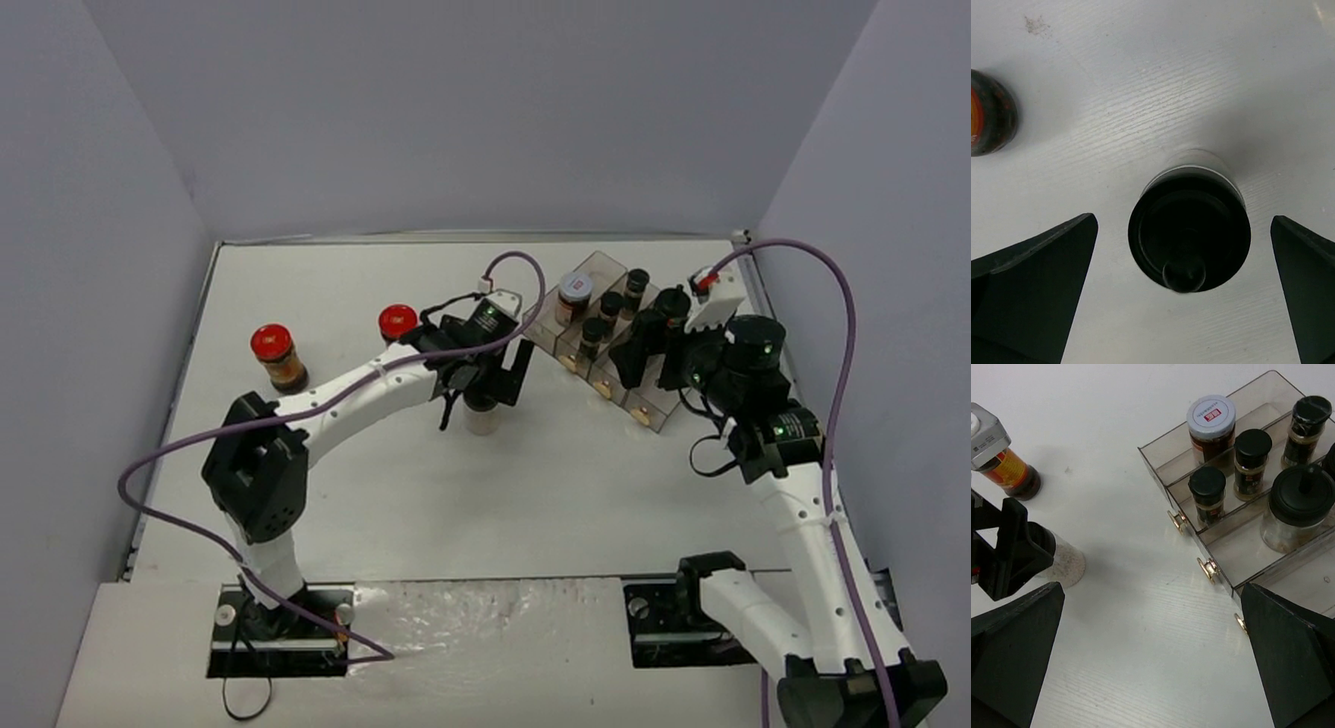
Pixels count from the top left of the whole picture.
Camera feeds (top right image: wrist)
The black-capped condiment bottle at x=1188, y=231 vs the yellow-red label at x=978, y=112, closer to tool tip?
the black-capped condiment bottle
